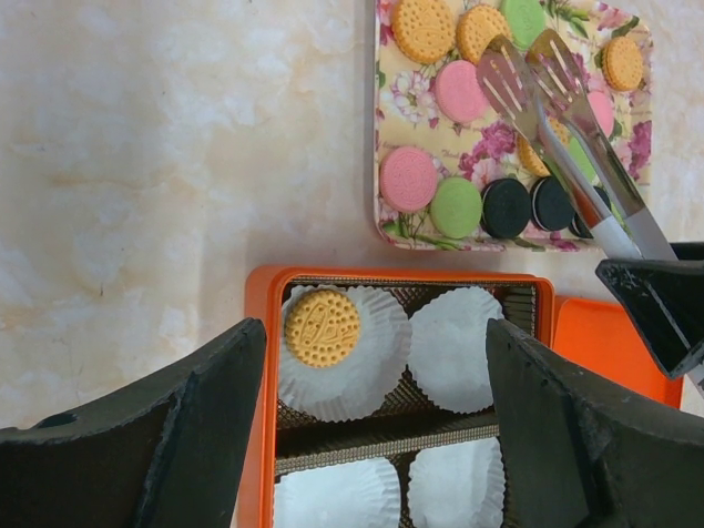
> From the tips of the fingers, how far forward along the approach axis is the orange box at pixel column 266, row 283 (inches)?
3.1 in
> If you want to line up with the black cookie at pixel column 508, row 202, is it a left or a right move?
right
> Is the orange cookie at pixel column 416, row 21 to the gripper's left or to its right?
right
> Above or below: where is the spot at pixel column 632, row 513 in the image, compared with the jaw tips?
below
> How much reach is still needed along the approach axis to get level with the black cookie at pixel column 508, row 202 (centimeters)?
19.3 cm
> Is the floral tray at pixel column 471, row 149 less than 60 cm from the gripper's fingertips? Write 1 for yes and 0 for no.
1
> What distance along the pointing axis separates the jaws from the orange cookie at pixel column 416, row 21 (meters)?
0.255 m
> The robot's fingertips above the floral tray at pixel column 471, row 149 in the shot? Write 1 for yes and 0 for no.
0
